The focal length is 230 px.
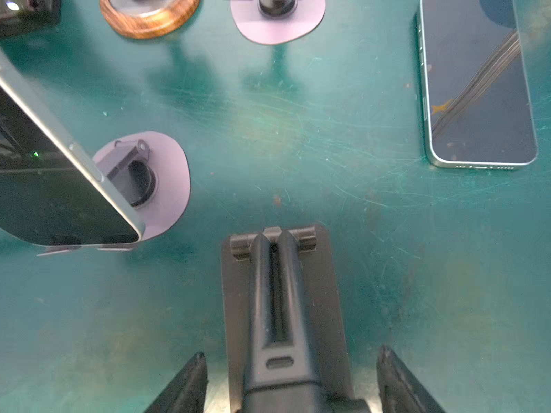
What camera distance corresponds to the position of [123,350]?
0.15 m

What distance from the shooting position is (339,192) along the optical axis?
165 millimetres

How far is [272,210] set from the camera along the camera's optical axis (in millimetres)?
166

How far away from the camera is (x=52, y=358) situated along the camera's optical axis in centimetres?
14.9

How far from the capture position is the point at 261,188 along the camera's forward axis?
17.2 centimetres

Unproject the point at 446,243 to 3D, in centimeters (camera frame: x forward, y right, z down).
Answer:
(14.5, 11.3, 2.3)

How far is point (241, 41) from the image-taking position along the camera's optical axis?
219 mm

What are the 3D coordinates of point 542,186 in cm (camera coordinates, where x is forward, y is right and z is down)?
(15.1, 18.4, -1.3)

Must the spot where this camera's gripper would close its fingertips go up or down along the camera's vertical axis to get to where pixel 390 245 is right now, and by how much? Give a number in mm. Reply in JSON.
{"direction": "up", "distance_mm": 34}

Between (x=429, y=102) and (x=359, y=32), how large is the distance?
0.280 feet

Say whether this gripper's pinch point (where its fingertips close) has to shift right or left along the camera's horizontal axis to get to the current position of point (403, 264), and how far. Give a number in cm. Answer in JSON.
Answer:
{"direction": "right", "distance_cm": 7.9}

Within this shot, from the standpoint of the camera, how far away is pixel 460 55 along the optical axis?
19.0 centimetres

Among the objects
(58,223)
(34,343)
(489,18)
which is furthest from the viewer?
(489,18)

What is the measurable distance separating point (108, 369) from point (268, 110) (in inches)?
7.91

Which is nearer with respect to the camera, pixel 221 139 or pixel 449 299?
pixel 449 299

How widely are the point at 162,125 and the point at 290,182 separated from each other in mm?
116

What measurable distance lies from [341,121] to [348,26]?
91 mm

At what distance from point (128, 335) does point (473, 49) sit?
324mm

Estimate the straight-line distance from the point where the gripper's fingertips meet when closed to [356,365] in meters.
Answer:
0.07

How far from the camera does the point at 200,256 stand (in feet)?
0.53

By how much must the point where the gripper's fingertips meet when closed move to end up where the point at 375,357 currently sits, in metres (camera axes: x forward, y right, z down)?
(0.040, 0.056, 0.025)

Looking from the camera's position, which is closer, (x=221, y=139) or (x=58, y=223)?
(x=58, y=223)

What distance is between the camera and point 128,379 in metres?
0.14

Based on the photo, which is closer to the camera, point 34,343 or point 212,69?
point 34,343

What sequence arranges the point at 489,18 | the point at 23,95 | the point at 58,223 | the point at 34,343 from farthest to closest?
1. the point at 489,18
2. the point at 34,343
3. the point at 58,223
4. the point at 23,95

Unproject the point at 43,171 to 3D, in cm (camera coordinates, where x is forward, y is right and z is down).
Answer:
(9.8, -9.1, -1.3)

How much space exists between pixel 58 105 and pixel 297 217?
0.740 ft
